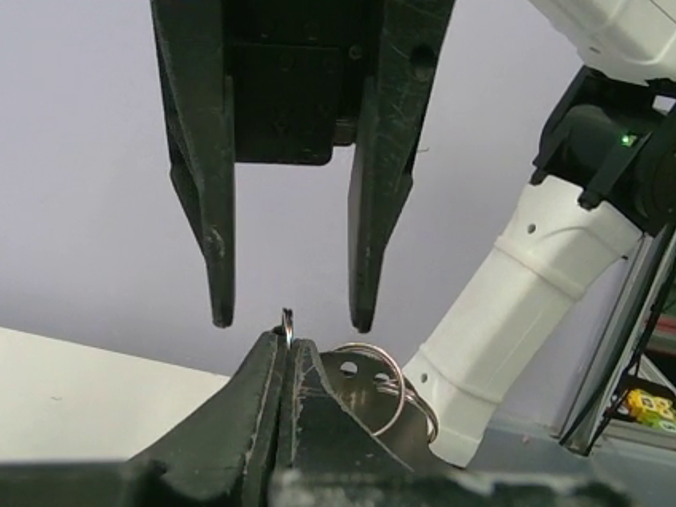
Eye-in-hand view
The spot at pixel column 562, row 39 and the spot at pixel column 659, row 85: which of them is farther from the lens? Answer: the spot at pixel column 562, row 39
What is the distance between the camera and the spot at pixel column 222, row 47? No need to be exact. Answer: 0.18 metres
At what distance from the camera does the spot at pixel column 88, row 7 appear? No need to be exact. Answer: 0.64 metres
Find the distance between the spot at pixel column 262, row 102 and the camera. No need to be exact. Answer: 0.21 metres
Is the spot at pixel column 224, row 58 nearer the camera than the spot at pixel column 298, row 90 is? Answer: yes
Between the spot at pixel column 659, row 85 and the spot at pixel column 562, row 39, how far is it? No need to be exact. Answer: 0.31 metres
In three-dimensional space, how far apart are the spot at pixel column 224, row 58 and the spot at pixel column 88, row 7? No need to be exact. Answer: 0.55 metres
